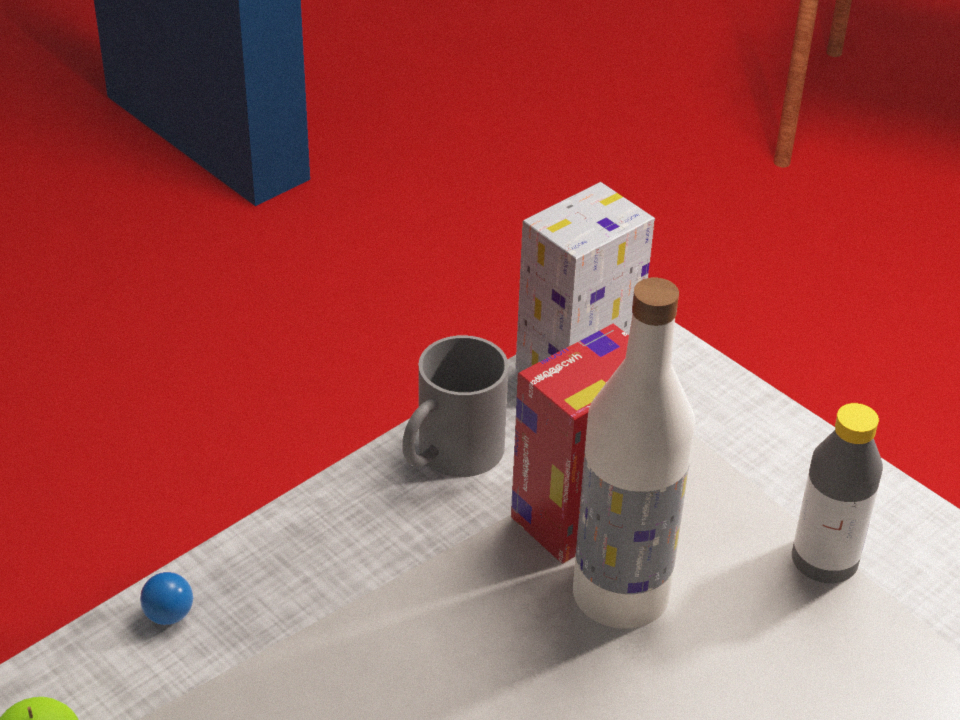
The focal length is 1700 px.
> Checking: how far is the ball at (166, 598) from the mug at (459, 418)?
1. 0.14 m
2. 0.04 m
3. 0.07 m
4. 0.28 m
4
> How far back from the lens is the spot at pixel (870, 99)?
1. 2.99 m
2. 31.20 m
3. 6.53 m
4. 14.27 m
1
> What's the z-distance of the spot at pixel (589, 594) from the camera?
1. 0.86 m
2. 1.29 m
2
